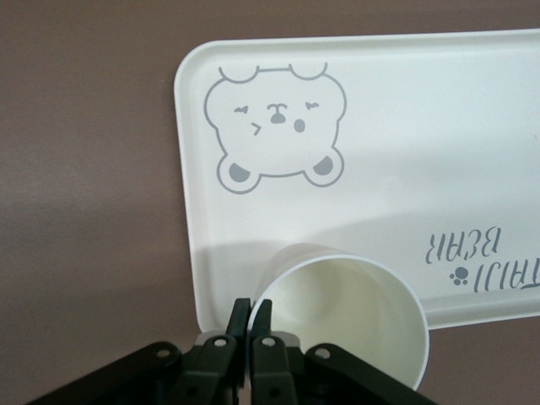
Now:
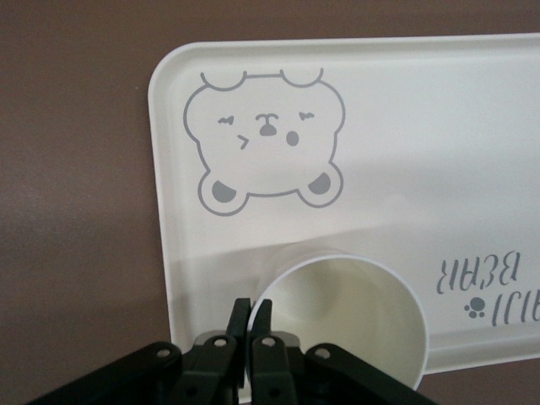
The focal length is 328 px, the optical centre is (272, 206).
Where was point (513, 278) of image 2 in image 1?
[494, 250]
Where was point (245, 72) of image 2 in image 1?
[258, 67]
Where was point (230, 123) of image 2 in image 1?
[245, 112]
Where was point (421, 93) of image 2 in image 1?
[415, 84]
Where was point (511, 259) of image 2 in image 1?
[493, 234]
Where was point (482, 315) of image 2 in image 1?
[465, 282]
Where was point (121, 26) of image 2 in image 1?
[148, 25]
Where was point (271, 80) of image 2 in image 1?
[281, 73]
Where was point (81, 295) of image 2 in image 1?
[117, 262]
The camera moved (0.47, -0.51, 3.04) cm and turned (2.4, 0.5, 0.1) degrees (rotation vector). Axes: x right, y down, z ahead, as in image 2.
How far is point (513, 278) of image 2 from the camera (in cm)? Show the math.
Match in image 1: (494, 250)
Lens distortion: small
Without the rotation = (494, 250) rotated by (-2.4, -0.5, -0.1) degrees = (491, 263)
Shift in x = 491 − 513 = -22 px
Pixels from centre = 491 − 272 = 219 px
Depth = (focal length × move right − pixels from centre × move ahead) / shift = (328 × 0.47 − 219 × 3.04) / (-22) = (154.16 − 665.76) / (-22) = -511.6 / (-22) = 23.3 cm
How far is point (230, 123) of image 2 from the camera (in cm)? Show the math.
Match in image 1: (245, 112)
Lens distortion: small
Without the rotation = (245, 112) rotated by (-2.4, -0.5, -0.1) degrees = (242, 127)
Shift in x = 242 − 230 = 12 px
Pixels from centre = 242 − 272 = -30 px
Depth = (focal length × move right − pixels from centre × move ahead) / shift = (328 × 0.47 − (-30) × 3.04) / 12 = (154.16 − (-91.2)) / 12 = 245.36 / 12 = 20.4 cm
